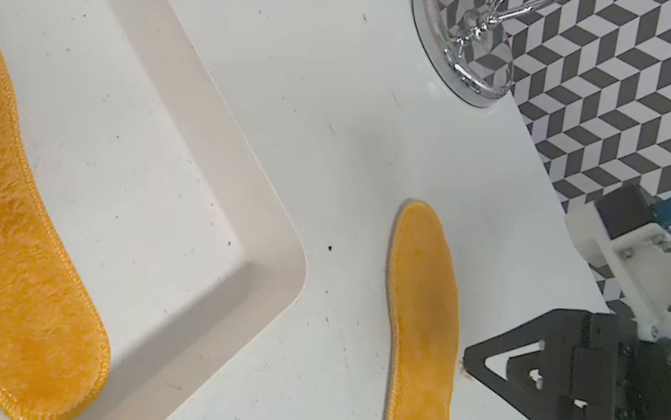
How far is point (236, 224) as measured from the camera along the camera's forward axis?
35.0 cm

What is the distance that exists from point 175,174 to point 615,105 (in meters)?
0.579

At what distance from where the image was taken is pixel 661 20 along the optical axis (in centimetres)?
68.1

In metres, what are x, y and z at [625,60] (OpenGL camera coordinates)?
(0.314, 0.163, -0.709)

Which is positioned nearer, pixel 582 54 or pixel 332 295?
pixel 332 295

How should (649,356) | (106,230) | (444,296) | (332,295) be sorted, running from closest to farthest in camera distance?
(106,230)
(649,356)
(332,295)
(444,296)

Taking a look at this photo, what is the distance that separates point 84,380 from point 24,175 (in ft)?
0.319

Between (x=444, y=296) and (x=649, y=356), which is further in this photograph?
(x=444, y=296)

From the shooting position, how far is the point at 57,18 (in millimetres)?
299

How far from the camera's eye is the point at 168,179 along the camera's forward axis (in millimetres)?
328

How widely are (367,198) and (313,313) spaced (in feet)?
0.380

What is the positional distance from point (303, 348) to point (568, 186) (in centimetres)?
52.8

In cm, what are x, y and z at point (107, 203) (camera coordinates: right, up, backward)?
(-12.9, 0.3, -29.2)

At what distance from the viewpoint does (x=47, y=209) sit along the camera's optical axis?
265mm

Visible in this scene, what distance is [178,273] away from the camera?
0.315 metres

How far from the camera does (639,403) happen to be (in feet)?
1.059

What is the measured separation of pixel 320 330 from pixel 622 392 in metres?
0.166

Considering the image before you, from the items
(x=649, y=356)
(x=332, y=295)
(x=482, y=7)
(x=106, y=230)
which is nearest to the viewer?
(x=106, y=230)

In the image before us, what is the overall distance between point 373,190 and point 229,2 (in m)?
0.185

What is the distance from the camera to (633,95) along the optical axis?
2.352 ft

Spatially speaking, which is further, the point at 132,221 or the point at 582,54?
the point at 582,54

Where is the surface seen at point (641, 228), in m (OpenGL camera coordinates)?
(0.163, -0.007, -0.356)

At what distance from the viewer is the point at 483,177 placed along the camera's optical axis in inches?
24.38
